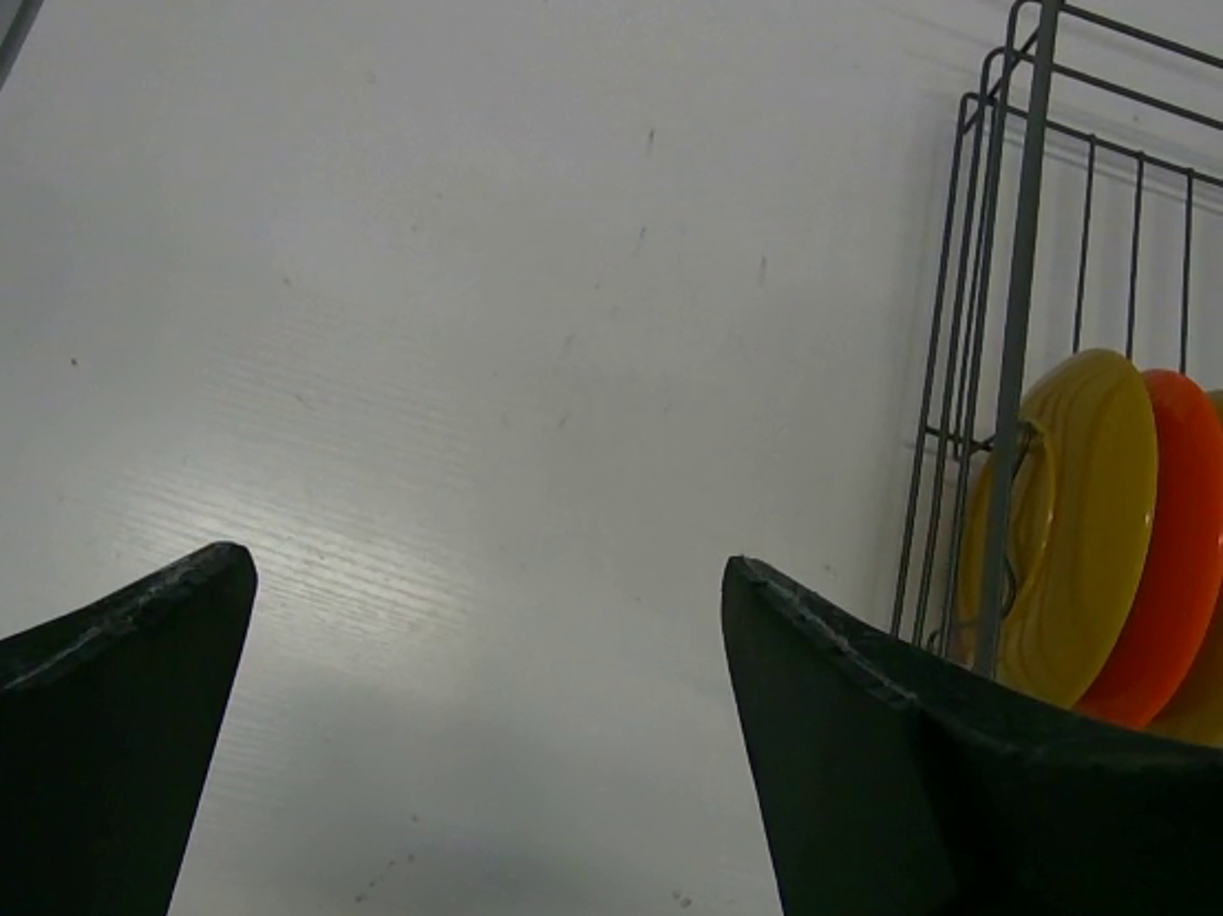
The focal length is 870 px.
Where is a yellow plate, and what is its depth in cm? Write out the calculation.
Position in the image: (1082, 488)
Endpoints: (1011, 518), (1149, 535)
Size in pixels = sqrt((1149 - 1011)^2 + (535 - 518)^2) = 139 px
Real size: about 4.6 cm
Depth = focal length * real size / size in pixels = 870 * 4.6 / 139 = 28.8 cm
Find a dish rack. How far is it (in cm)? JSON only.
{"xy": [1113, 212], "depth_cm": 47.0}
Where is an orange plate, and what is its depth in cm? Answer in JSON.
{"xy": [1162, 636], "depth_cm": 27.8}
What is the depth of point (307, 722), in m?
0.354
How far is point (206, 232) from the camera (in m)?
0.391
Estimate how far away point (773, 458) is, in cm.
41.0
